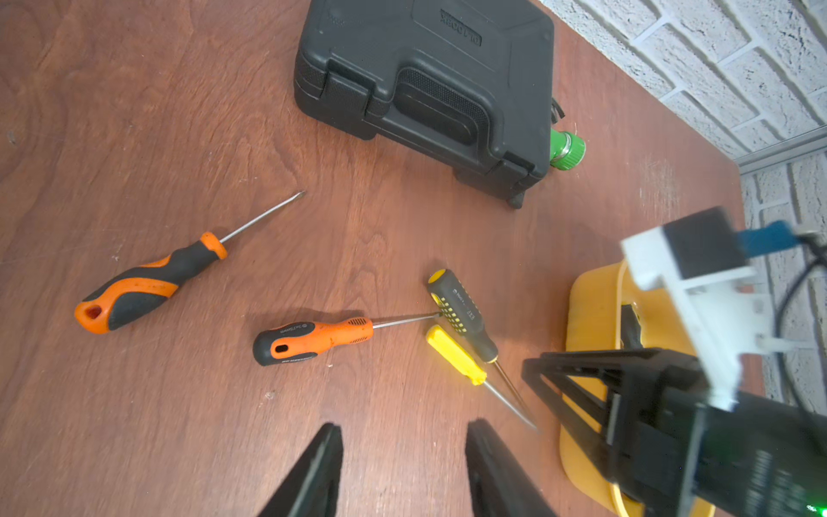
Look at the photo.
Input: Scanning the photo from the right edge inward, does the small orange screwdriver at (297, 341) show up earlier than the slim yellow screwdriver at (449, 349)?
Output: no
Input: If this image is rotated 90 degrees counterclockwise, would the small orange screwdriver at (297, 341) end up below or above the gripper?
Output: below
